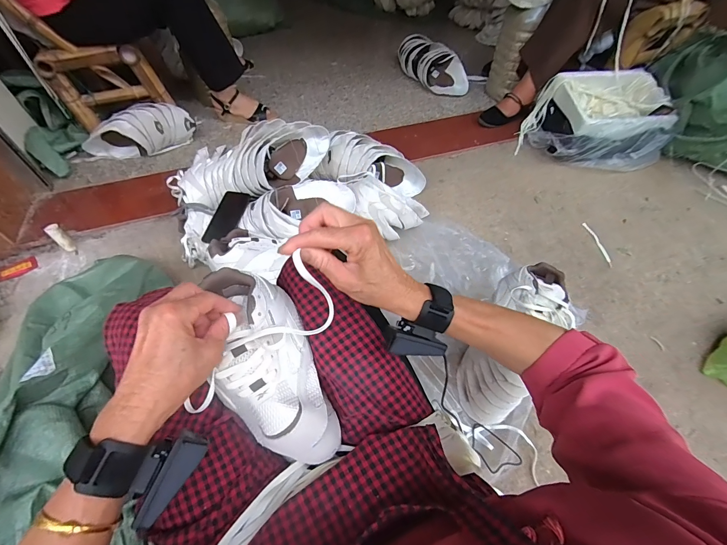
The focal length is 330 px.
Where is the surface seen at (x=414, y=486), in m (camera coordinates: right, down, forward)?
(0.050, 0.210, 0.322)

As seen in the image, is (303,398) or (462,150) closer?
(303,398)

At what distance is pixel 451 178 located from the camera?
1.110m

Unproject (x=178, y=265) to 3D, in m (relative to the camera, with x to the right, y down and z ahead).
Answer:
(-0.514, -0.020, 0.910)

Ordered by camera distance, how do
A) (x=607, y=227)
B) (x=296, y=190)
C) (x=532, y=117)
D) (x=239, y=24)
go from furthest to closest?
(x=239, y=24) → (x=532, y=117) → (x=607, y=227) → (x=296, y=190)

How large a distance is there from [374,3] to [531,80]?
1.215 metres

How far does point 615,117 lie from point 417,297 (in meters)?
1.104

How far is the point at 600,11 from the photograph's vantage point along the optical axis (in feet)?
3.279

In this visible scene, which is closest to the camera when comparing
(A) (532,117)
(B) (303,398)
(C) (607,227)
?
(B) (303,398)

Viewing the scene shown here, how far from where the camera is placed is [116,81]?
1068mm

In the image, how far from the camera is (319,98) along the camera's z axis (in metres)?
1.357

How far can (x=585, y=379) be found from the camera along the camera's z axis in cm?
31.0

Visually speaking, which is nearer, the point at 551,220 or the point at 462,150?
the point at 551,220

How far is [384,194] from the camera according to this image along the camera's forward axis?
2.905 ft

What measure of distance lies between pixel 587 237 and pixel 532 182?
261mm

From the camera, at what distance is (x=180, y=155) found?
113.6cm

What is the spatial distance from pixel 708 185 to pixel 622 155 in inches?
12.42

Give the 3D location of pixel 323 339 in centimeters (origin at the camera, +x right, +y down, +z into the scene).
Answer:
(-4.9, 8.2, 40.5)

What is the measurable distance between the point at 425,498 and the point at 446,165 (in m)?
1.043

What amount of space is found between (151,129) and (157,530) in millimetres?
1124

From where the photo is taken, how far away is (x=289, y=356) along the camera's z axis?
382 millimetres

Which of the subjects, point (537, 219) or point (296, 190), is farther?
point (537, 219)

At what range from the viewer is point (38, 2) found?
34.95 inches
